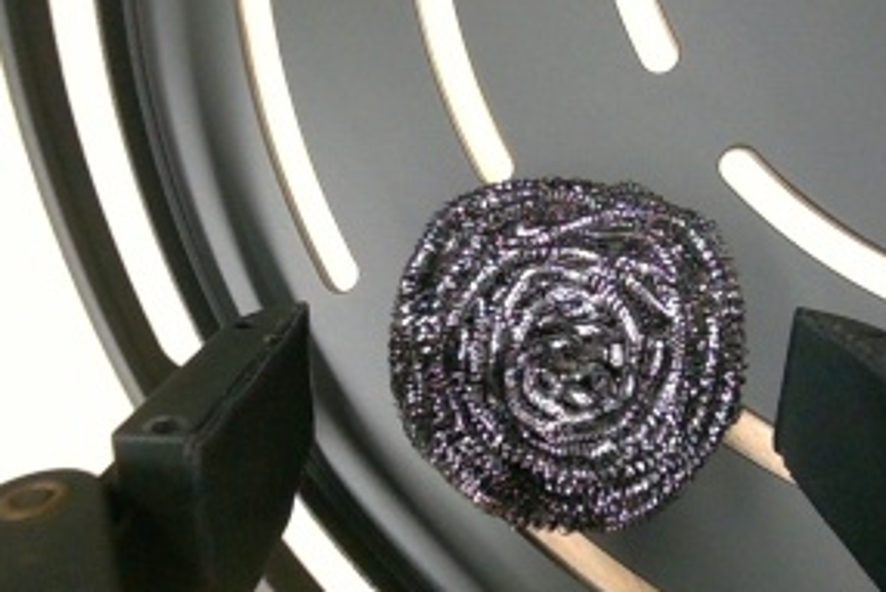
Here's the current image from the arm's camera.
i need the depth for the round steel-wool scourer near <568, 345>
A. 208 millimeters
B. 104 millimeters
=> B. 104 millimeters
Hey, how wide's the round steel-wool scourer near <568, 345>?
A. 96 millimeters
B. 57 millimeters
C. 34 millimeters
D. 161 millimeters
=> B. 57 millimeters
